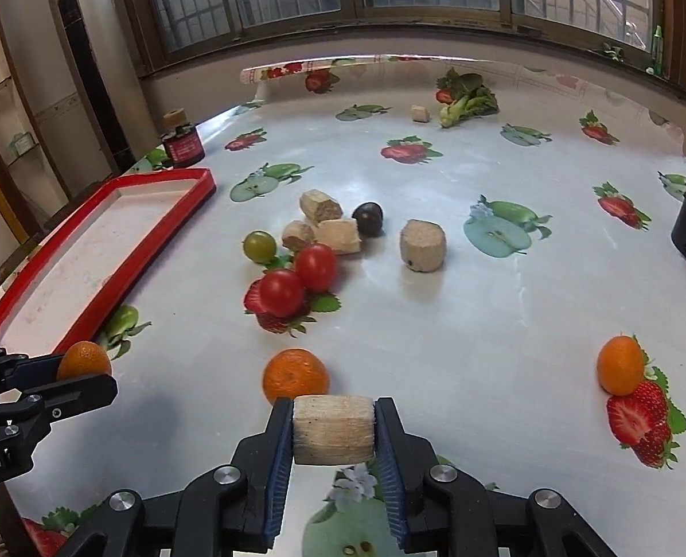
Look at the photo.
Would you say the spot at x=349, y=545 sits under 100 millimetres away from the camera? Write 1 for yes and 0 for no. 0
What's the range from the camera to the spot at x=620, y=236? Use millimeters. 269
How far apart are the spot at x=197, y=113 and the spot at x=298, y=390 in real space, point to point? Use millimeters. 2112
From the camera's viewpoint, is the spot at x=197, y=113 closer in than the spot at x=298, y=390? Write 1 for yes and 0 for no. 0
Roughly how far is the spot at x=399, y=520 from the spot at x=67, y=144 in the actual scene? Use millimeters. 2470
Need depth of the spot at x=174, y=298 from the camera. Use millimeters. 274
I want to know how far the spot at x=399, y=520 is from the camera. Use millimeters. 67
